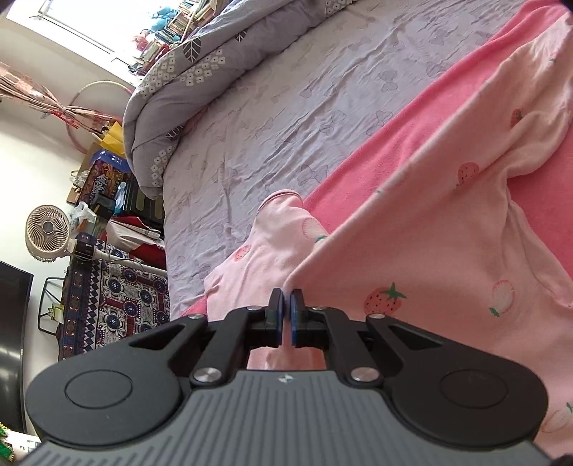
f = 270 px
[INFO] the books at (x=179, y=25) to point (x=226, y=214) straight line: 2.53m.
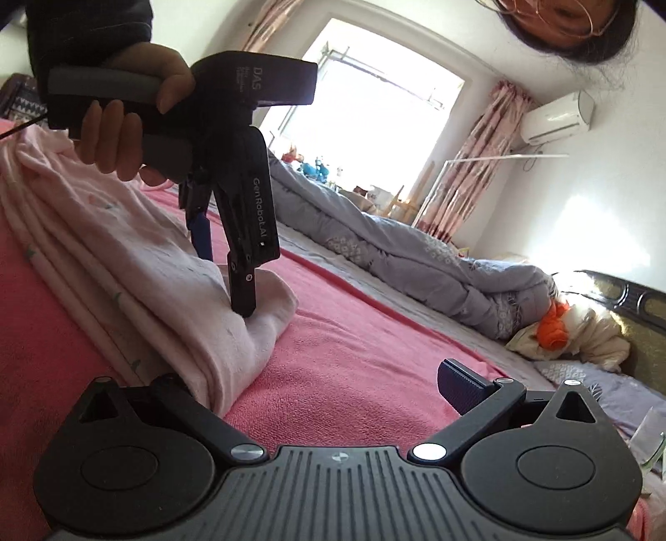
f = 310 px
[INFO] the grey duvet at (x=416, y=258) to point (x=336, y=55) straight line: 2.81m.
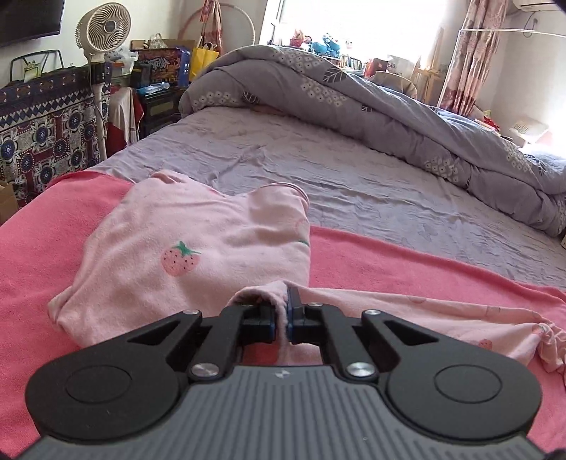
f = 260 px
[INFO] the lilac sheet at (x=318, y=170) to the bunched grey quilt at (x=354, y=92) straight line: 0.38m.
